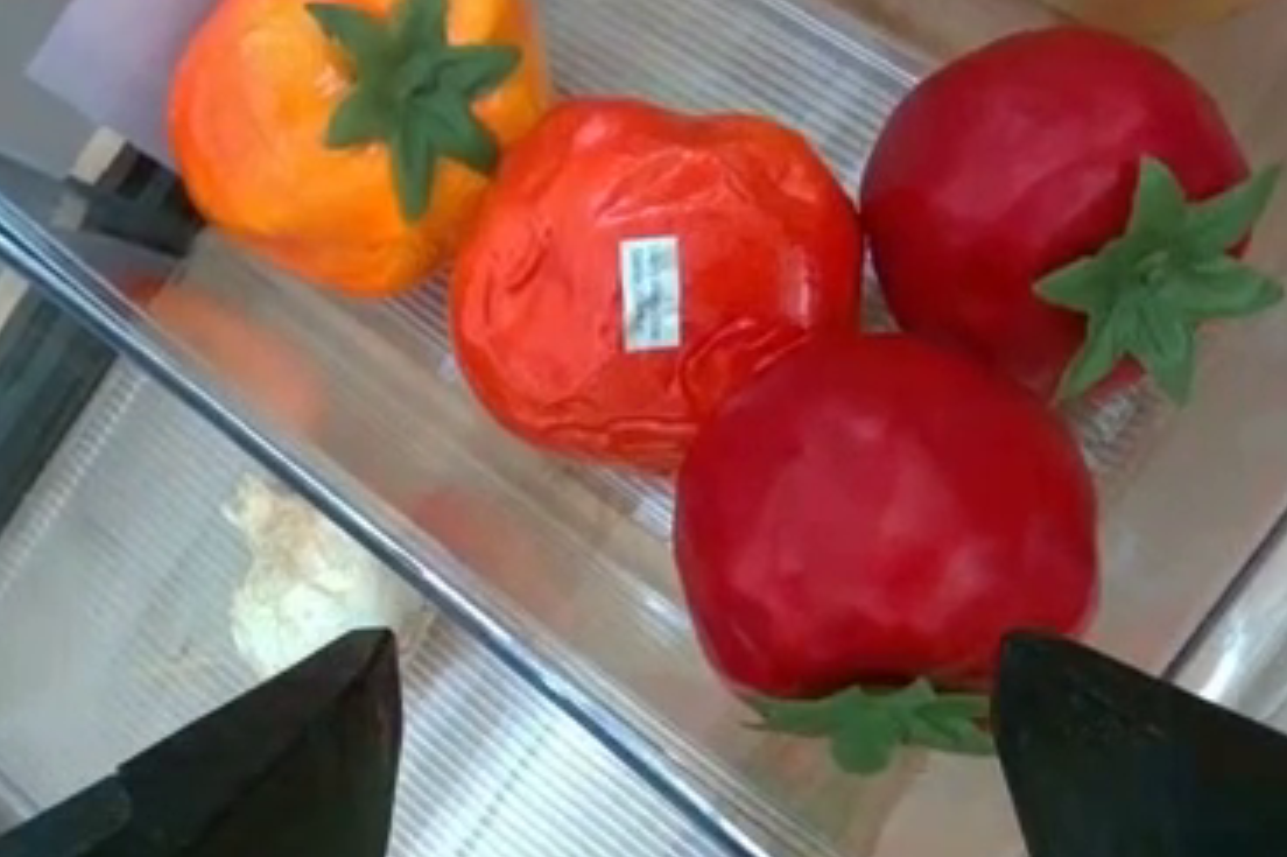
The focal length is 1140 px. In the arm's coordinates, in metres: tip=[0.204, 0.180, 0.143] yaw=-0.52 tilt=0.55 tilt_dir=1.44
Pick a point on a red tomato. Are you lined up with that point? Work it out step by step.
Red tomato: at (662, 250)
Spot straight below the gripper: (757, 681)
Gap right in the image ≈ -0.015 m
Gap up in the image ≈ 0.075 m
Image right, in the arm's axes = (cos(yaw), sin(yaw)) = (cos(-0.52), sin(-0.52)) = (0.868, -0.497)
Image up, in the arm's axes = (-sin(yaw), cos(yaw)) = (0.497, 0.868)
Move = gap right × image right + gap up × image up = -0.015 × (0.868, -0.497) + 0.075 × (0.497, 0.868) = (0.024, 0.073) m
Target = tip + move = (0.204, 0.180) + (0.024, 0.073) = (0.228, 0.253) m
Length of the move = √(0.024² + 0.073²) = 0.077 m
Lined up (within 0.02 m)? 0.077 ≥ 0.02, so no
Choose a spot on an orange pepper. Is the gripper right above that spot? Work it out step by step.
Orange pepper: at (358, 92)
Spot straight below the gripper: (757, 681)
Gap right in the image ≈ -0.073 m
Gap up in the image ≈ 0.110 m
Image right, in the arm's axes = (cos(yaw), sin(yaw)) = (cos(-0.52), sin(-0.52)) = (0.868, -0.497)
Image up, in the arm's axes = (-sin(yaw), cos(yaw)) = (0.497, 0.868)
Move = gap right × image right + gap up × image up = -0.073 × (0.868, -0.497) + 0.110 × (0.497, 0.868) = (-0.009, 0.132) m
Target = tip + move = (0.204, 0.180) + (-0.009, 0.132) = (0.195, 0.312) m
Length of the move = √((-0.009)² + 0.132²) = 0.132 m
Lined up (within 0.02 m)? 0.132 ≥ 0.02, so no
